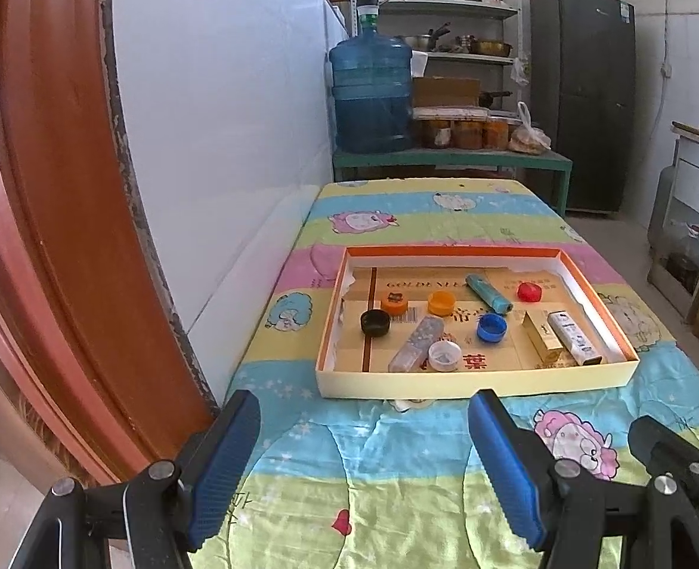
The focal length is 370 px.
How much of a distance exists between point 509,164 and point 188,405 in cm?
114.6

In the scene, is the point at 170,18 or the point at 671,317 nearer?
the point at 170,18

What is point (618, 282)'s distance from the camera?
42.6 cm

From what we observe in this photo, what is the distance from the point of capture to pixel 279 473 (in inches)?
9.59

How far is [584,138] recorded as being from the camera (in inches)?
68.13

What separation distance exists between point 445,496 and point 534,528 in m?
0.188

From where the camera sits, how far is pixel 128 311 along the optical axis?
0.670 feet

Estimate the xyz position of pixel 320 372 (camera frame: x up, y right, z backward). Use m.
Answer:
(-0.071, -0.024, -0.291)

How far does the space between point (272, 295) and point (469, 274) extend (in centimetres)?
24.7

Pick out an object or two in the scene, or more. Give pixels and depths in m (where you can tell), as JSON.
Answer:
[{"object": "clear lighter", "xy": [414, 344]}, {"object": "blue water jug", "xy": [370, 90]}, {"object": "shallow cardboard tray", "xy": [474, 380], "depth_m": 0.277}, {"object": "black cap", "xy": [375, 323], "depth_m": 0.365}]

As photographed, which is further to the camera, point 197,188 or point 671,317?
point 671,317

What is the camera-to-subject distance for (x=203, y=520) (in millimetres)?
65

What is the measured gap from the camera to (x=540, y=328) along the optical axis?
1.083ft

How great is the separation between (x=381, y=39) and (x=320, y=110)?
35.0cm

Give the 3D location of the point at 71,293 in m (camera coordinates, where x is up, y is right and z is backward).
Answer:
(-0.003, -0.150, -0.155)

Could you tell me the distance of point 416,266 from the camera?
1.571 ft

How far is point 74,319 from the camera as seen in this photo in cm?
15.8
